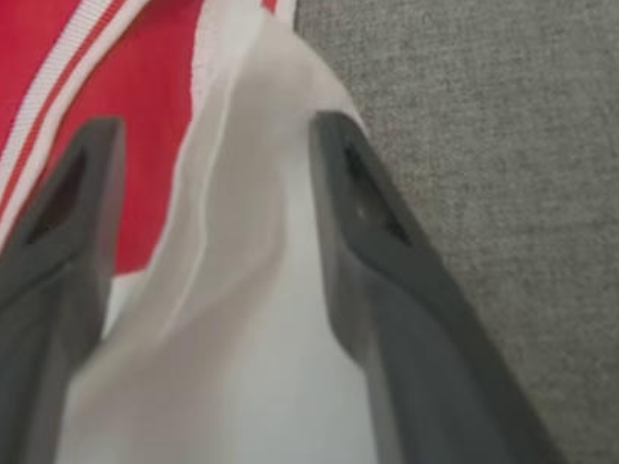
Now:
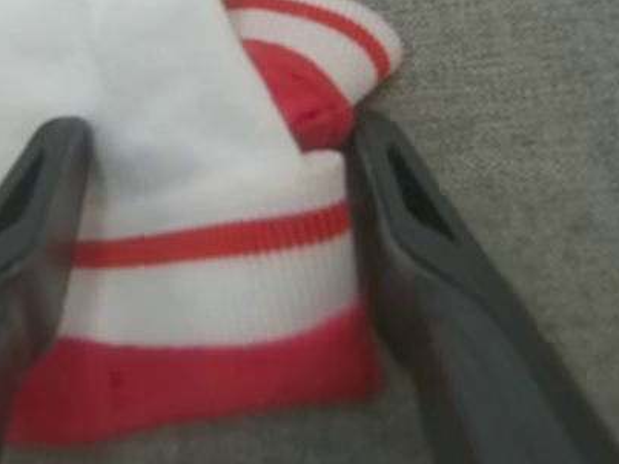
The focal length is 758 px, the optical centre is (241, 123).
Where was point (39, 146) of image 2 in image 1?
on the gripper
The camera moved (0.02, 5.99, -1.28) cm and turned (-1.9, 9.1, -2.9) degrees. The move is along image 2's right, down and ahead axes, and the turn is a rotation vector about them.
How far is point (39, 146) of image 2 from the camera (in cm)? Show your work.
Same point in image 1: it moves with the camera, so can't triangulate
Depth by eye ≈ 9.8 cm
